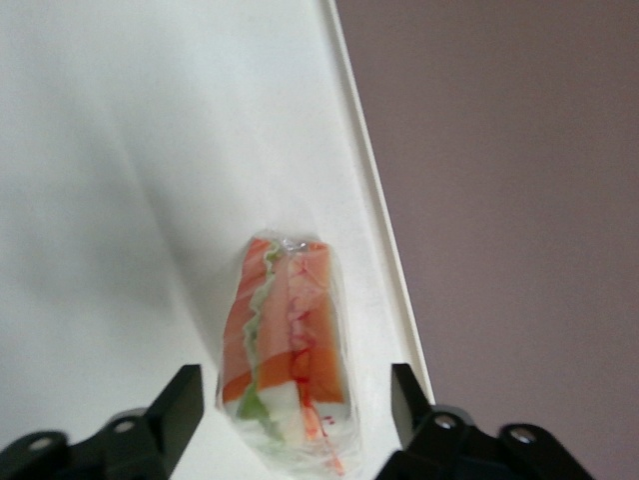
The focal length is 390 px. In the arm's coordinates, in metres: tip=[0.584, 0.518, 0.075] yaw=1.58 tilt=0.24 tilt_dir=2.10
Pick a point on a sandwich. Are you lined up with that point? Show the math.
Sandwich: at (285, 330)
Spot straight below the gripper: (299, 372)
Gap right in the picture ≈ -0.006 m
Gap up in the picture ≈ 0.019 m
Picture right, in the arm's axes = (cos(yaw), sin(yaw)) = (cos(1.58), sin(1.58)) = (-0.009, 1.000)
Picture up, in the arm's axes = (-sin(yaw), cos(yaw)) = (-1.000, -0.009)
Move = gap right × picture right + gap up × picture up = -0.006 × (-0.009, 1.000) + 0.019 × (-1.000, -0.009) = (-0.019, -0.006) m
Goal = tip + move = (0.584, 0.518) + (-0.019, -0.006) = (0.565, 0.512) m
Length of the move = √((-0.019)² + (-0.006)²) = 0.01992 m
Lined up (within 0.02 m)? 0.01992 < 0.02, so yes
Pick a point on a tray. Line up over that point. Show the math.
Tray: at (120, 150)
Spot straight below the gripper: (299, 372)
Gap right in the picture ≈ -0.087 m
Gap up in the picture ≈ 0.105 m
Picture right, in the arm's axes = (cos(yaw), sin(yaw)) = (cos(1.58), sin(1.58)) = (-0.009, 1.000)
Picture up, in the arm's axes = (-sin(yaw), cos(yaw)) = (-1.000, -0.009)
Move = gap right × picture right + gap up × picture up = -0.087 × (-0.009, 1.000) + 0.105 × (-1.000, -0.009) = (-0.104, -0.088) m
Goal = tip + move = (0.584, 0.518) + (-0.104, -0.088) = (0.480, 0.430) m
Length of the move = √((-0.104)² + (-0.088)²) = 0.136 m
Lined up already (within 0.02 m)? 0.136 ≥ 0.02, so no
